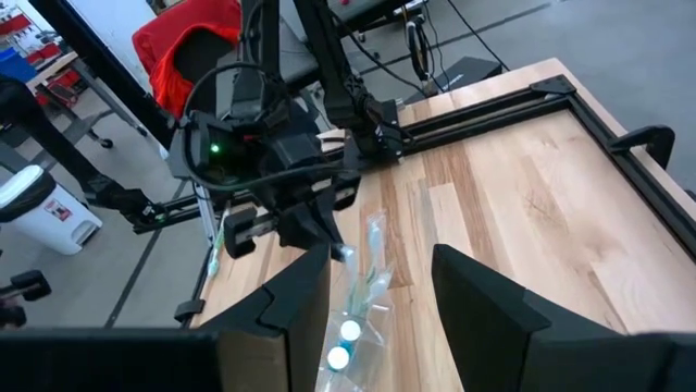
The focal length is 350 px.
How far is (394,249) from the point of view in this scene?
1.853 ft

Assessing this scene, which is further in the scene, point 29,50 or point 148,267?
point 29,50

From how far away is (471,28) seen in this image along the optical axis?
2.59 metres

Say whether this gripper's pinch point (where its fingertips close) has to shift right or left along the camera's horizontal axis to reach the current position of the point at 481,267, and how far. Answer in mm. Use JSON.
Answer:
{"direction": "right", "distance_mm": 22}

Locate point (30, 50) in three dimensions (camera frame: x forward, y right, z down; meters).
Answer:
(3.846, -3.483, -1.607)

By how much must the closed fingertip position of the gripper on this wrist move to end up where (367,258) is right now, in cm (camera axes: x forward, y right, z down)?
(46.4, 2.0, 8.1)

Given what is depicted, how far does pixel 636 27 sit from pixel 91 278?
376.2 cm

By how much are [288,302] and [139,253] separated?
2.68 m

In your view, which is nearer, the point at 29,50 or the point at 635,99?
the point at 635,99

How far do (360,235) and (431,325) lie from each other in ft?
0.66

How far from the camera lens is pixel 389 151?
2.277 ft

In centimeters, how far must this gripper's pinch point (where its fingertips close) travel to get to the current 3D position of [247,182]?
29.9

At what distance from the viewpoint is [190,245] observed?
2180mm

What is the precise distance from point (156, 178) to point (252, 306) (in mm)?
3359

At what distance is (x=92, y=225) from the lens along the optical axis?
106.01 inches

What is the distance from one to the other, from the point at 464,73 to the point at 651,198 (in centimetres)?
165.6

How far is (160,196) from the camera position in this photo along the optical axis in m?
2.76

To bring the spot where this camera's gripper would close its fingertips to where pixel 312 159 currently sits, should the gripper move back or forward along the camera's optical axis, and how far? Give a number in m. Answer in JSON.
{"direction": "forward", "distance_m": 0.277}

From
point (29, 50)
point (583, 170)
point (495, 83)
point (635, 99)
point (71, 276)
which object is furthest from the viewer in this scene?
point (29, 50)

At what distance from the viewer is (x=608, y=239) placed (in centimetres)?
44.7

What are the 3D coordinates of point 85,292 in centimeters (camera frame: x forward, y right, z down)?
(226.3, -170.3, 61.5)

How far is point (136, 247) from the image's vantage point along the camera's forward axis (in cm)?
239.0

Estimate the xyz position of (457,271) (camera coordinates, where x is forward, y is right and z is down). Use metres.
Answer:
(0.085, 0.026, 0.018)

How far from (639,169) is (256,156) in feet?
1.69

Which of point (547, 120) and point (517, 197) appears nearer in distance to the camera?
point (517, 197)

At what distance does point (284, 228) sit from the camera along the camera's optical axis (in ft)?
1.26

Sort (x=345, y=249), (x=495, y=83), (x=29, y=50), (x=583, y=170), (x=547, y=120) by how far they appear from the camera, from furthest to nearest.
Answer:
1. (x=29, y=50)
2. (x=495, y=83)
3. (x=547, y=120)
4. (x=583, y=170)
5. (x=345, y=249)
